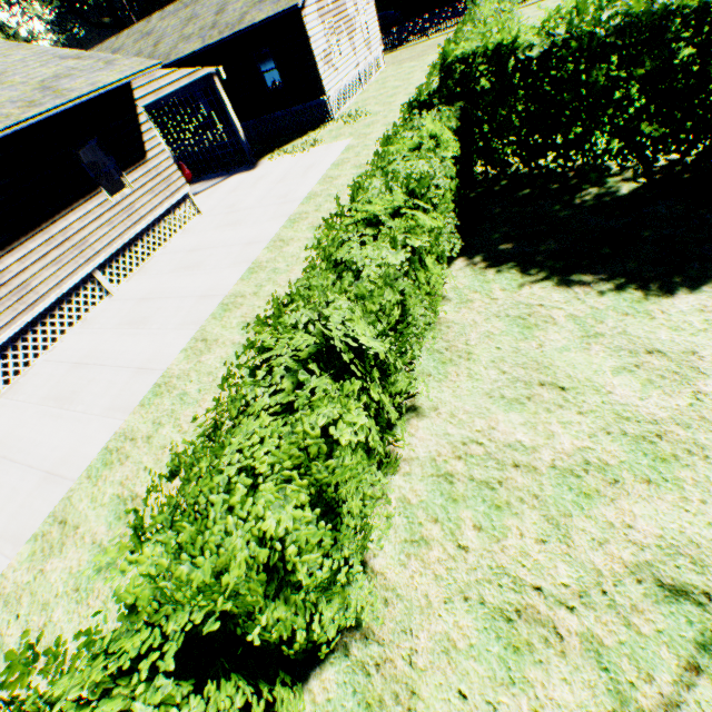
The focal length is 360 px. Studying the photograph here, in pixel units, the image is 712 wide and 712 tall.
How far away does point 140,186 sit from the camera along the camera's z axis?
39.3 feet

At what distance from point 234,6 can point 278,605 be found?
2388cm

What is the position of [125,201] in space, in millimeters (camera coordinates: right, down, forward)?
(-7477, -4991, 11531)

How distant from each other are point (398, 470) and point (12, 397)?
10.1 metres

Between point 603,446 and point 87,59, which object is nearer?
point 603,446

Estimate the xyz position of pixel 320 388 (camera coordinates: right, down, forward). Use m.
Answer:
(-0.28, 0.26, 2.84)

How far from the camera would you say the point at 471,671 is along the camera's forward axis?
3.11m

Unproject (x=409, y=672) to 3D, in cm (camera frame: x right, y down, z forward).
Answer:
(49, 287, 322)

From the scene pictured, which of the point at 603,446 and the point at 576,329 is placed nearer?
the point at 603,446

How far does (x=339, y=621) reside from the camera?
10.1ft

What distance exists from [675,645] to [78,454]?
28.4ft

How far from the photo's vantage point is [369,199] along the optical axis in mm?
5230

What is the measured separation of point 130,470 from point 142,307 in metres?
5.77

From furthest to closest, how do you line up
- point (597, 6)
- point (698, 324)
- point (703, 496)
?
point (597, 6) > point (698, 324) > point (703, 496)

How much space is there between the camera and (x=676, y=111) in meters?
5.77

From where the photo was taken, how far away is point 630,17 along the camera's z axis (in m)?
5.27

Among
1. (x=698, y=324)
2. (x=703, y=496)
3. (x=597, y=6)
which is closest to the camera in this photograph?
(x=703, y=496)

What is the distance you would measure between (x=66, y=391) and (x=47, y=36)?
2092 inches

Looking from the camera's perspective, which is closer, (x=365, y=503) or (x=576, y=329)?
(x=365, y=503)

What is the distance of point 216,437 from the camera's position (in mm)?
3035

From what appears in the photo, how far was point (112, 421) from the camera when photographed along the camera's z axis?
702 cm

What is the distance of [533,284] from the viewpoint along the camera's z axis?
6055 millimetres

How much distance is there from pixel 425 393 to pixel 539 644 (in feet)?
9.68
